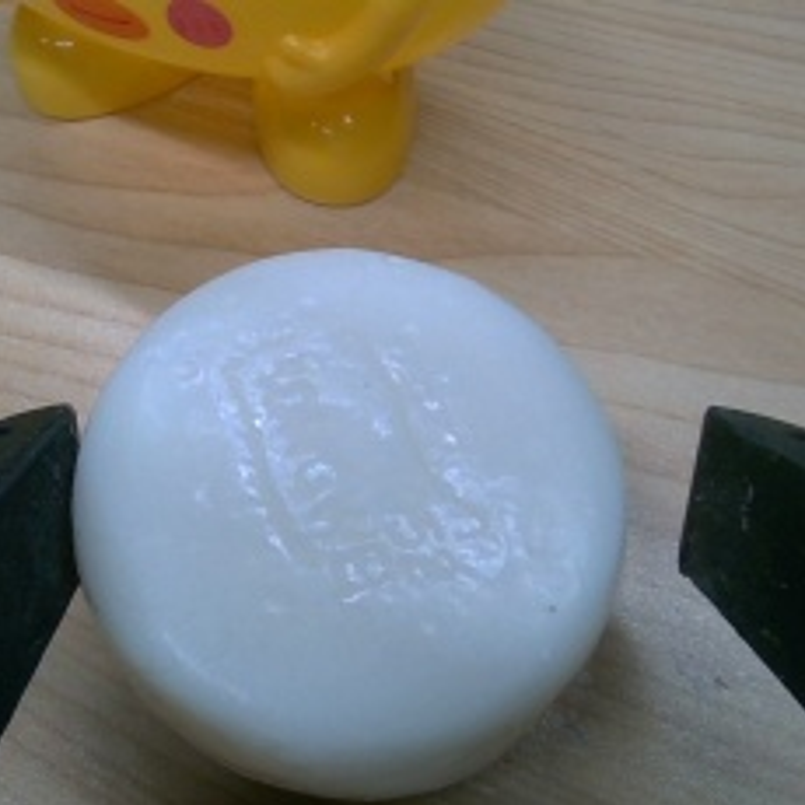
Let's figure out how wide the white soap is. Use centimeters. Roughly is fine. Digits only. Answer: 6
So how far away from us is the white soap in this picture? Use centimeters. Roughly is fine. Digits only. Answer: 8
